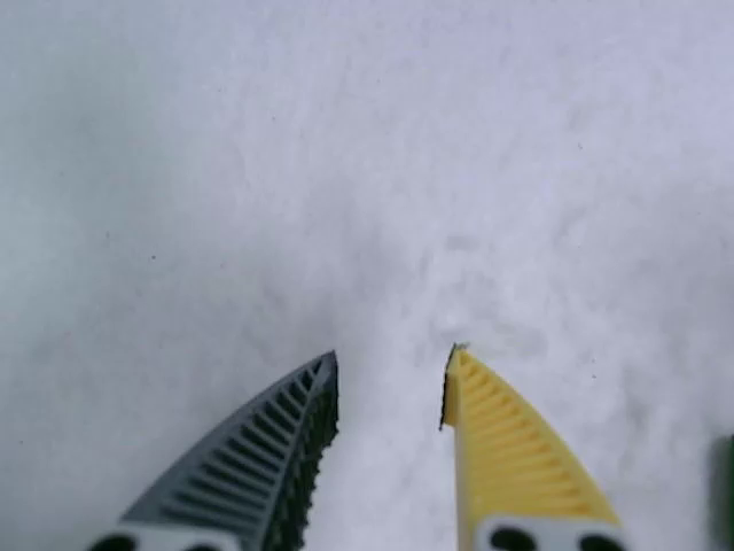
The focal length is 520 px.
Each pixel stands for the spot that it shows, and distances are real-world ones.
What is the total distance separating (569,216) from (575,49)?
5.5cm

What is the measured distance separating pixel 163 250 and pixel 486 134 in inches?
4.40

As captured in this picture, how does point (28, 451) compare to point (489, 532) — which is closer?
point (489, 532)

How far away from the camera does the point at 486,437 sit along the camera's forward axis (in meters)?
0.099

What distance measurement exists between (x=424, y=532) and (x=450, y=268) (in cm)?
8.0

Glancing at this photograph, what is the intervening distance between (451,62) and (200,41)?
0.283ft

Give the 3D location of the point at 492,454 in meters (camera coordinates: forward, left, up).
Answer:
(0.096, -0.025, -0.034)

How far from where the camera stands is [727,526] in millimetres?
154

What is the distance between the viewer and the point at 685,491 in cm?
15.4

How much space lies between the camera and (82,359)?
16.9cm

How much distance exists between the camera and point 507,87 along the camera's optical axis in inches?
6.71

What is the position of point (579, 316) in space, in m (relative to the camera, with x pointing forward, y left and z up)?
(0.162, -0.070, -0.015)

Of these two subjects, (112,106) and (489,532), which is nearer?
(489,532)

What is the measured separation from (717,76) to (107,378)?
0.716 feet

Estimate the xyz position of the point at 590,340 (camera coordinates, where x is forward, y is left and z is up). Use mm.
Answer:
(161, -72, -22)

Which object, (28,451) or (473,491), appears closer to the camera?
(473,491)

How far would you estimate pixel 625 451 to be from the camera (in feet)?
0.512

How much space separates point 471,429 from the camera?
0.102m

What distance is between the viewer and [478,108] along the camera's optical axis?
0.559 feet

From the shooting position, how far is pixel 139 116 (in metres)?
0.179

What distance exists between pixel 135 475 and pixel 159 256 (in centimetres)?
6.9
